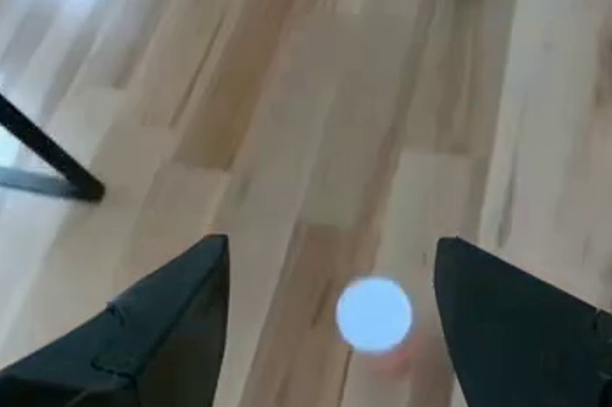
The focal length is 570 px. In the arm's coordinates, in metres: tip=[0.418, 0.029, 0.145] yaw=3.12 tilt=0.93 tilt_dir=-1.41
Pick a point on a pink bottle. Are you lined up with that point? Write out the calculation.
Pink bottle: at (374, 320)
Where the gripper would land, going straight down: (405, 403)
Offset right in the picture ≈ -0.004 m
Offset up in the picture ≈ 0.017 m
Picture right, in the arm's axes = (cos(yaw), sin(yaw)) = (cos(3.12), sin(3.12)) = (-1.000, 0.022)
Picture up, in the arm's axes = (-sin(yaw), cos(yaw)) = (-0.022, -1.000)
Move = offset right × picture right + offset up × picture up = -0.004 × (-1.000, 0.022) + 0.017 × (-0.022, -1.000) = (0.004, -0.017) m
New position = tip + move = (0.418, 0.029) + (0.004, -0.017) = (0.422, 0.012) m
Distance to move = √(0.004² + (-0.017)²) = 0.017 m
Lined up (within 0.02 m)? 0.017 < 0.02, so yes
